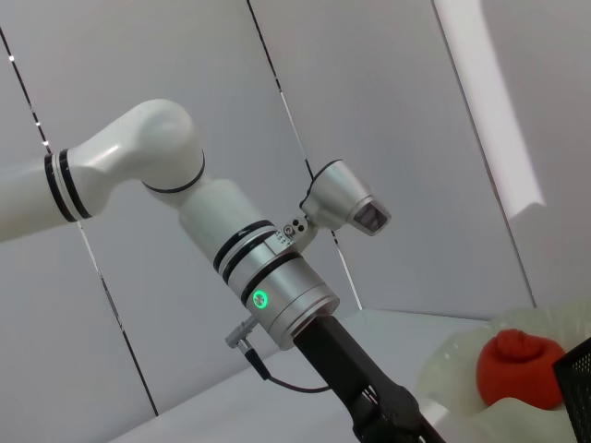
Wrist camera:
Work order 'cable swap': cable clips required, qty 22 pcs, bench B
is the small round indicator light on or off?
on, lit green

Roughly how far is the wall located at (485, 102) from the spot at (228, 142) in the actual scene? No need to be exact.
approx. 48 centimetres

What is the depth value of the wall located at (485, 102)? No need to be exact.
approx. 66 centimetres

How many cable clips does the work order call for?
The work order calls for 22 pcs.

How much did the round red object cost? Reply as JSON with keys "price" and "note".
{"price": null, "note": "can't tell the price from a photo"}

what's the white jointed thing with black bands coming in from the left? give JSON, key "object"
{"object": "robot arm"}

